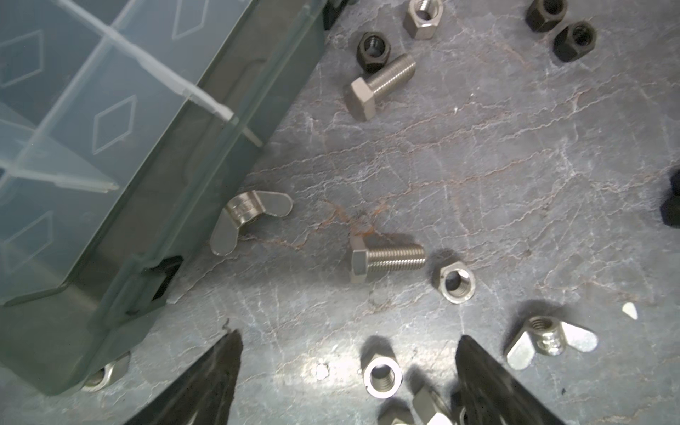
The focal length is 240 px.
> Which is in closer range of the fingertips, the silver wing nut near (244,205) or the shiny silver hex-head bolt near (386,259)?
the shiny silver hex-head bolt
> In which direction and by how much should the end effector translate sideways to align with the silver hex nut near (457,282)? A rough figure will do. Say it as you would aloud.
right by eight centimetres
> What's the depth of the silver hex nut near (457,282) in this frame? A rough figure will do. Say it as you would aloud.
sixteen centimetres
